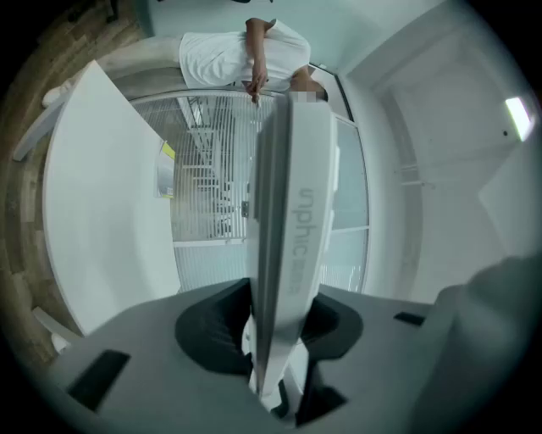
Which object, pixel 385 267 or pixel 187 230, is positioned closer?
pixel 187 230

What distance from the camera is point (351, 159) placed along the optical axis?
0.503 m

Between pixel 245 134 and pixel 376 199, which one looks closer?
pixel 245 134

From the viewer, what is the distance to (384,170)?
0.560m

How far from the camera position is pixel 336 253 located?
0.516 m

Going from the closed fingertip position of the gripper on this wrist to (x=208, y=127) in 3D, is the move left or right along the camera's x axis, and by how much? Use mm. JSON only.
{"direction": "left", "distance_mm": 229}

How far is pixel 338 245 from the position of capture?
51.4 cm

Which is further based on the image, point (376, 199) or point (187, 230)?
point (376, 199)

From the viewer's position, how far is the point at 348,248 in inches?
20.83

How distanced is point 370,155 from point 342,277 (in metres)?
0.650

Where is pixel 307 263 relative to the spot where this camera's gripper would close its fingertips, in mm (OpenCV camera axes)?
(9, -33, -56)

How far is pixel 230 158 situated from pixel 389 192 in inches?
33.08

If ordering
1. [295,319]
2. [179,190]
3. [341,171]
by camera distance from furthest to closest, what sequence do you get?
[341,171]
[179,190]
[295,319]

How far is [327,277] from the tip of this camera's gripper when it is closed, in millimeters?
528

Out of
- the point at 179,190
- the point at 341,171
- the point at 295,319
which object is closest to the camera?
the point at 295,319

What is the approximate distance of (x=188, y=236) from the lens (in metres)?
0.388

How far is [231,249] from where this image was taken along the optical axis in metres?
0.415

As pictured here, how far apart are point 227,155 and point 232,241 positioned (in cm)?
29.3

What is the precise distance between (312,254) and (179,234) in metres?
0.466

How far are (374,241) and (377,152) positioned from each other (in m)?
0.496

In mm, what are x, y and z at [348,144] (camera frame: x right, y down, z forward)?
(366, -341, 499)

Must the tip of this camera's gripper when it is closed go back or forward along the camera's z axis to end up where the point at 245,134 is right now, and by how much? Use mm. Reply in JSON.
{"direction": "forward", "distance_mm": 294}

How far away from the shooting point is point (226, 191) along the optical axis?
406 mm

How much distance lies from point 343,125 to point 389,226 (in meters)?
0.613

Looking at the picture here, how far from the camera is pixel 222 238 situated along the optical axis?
409 mm

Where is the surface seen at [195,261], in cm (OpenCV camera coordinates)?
(-26.3, 15.6, 39.6)

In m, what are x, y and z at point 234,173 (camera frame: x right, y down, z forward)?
(-0.123, -0.147, 0.409)
